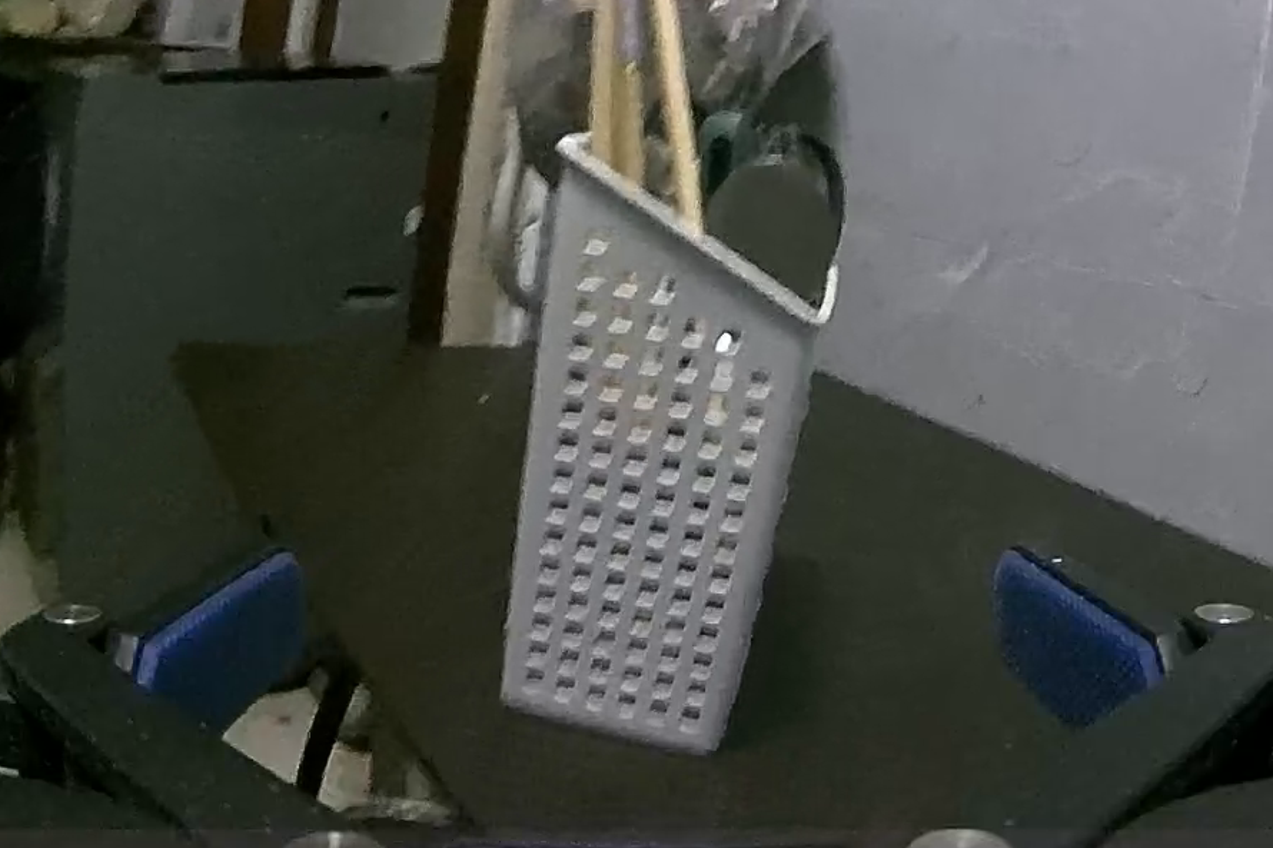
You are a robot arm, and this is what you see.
Q: open gripper how much for the white perforated utensil holder? No need to be exact.
A: 3in
